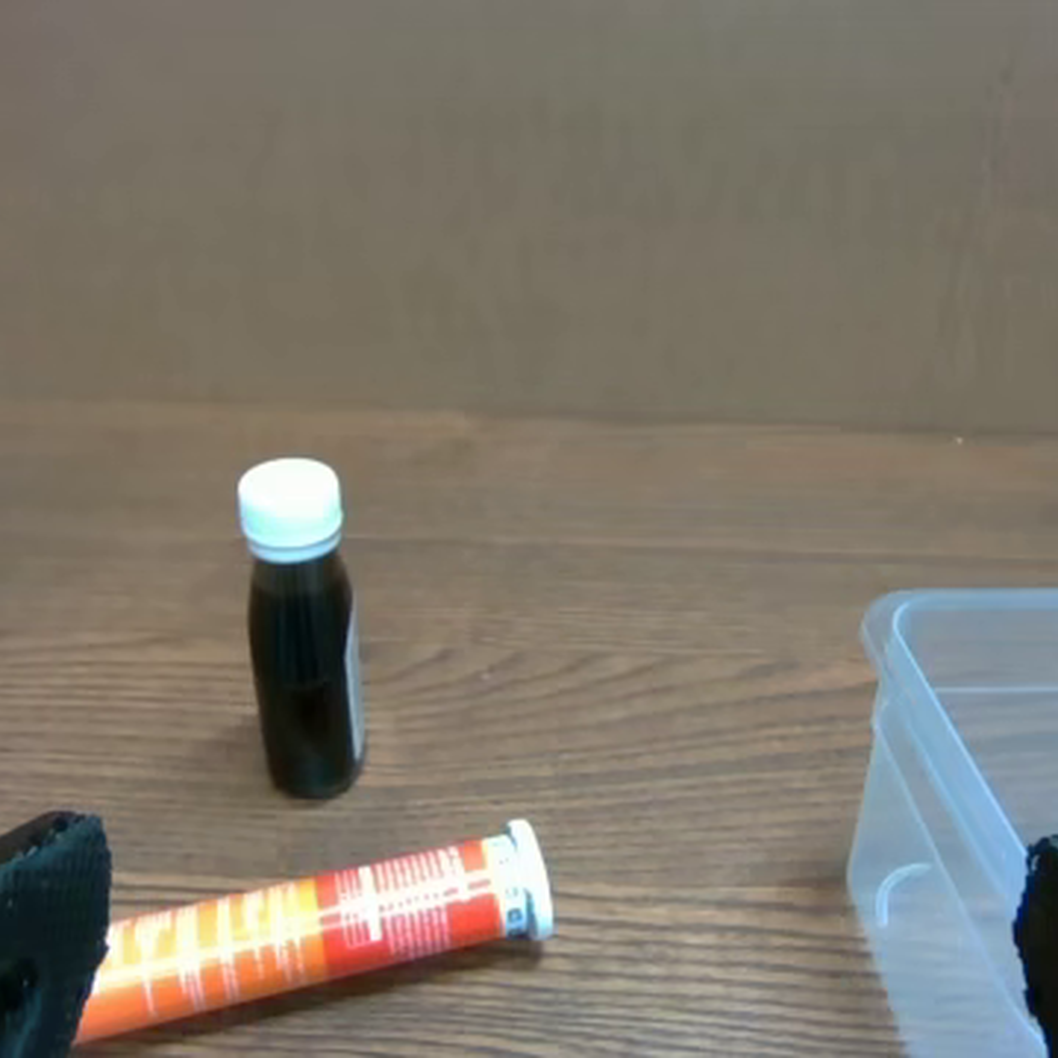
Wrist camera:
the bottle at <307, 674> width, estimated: 1.2 in
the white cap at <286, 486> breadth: 1.1 in
